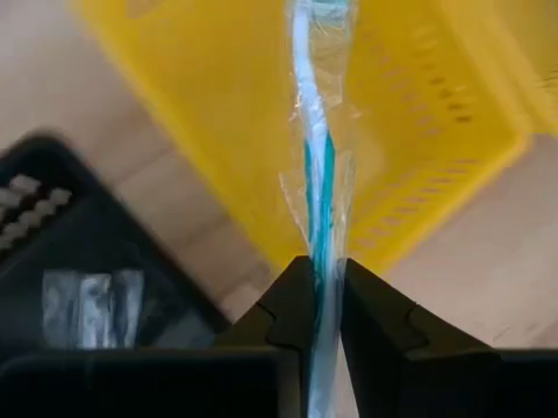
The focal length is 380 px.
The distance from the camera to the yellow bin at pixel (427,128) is 7 in.
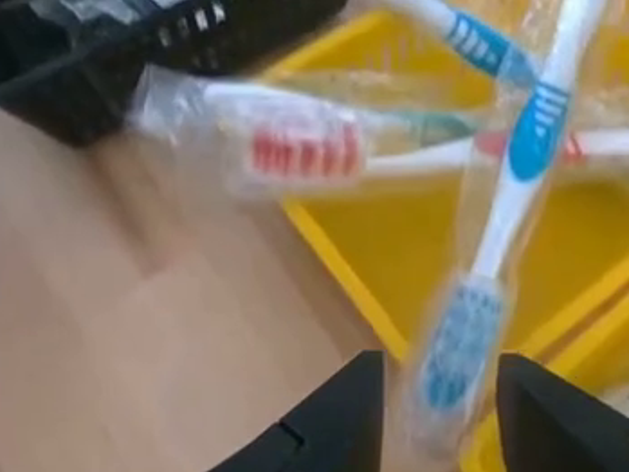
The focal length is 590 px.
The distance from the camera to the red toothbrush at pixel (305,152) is 6 in.
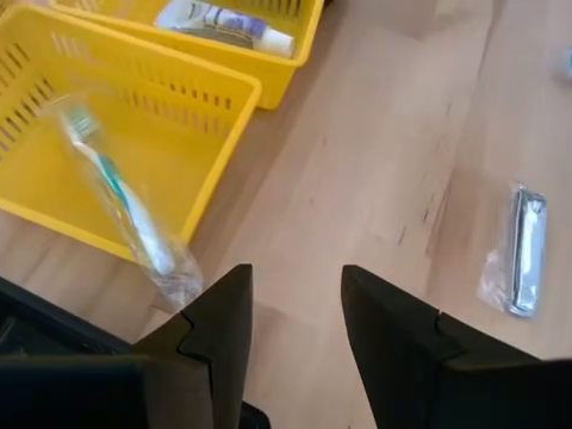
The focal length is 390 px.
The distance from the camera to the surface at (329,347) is 8 in.
